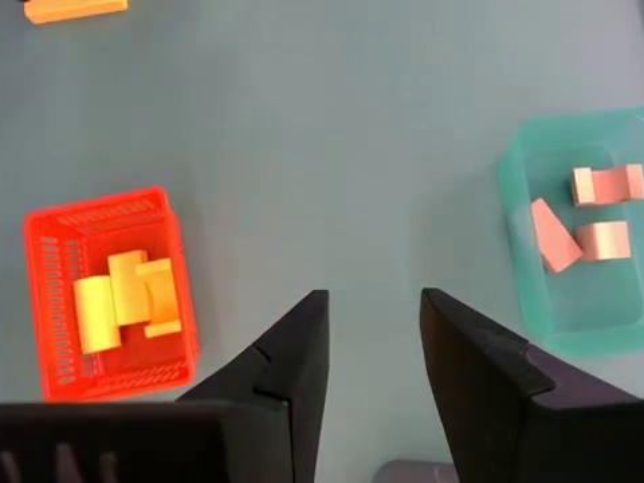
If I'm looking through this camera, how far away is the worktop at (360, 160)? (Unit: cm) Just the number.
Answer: 40.0
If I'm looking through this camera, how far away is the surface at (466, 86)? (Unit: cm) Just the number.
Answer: 40.4
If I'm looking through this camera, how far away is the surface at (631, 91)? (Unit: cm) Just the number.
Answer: 39.6
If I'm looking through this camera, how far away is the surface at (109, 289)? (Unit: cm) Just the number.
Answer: 37.0
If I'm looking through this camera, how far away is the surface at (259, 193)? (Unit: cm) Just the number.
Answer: 40.0
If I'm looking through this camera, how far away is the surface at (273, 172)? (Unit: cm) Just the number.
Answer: 40.2
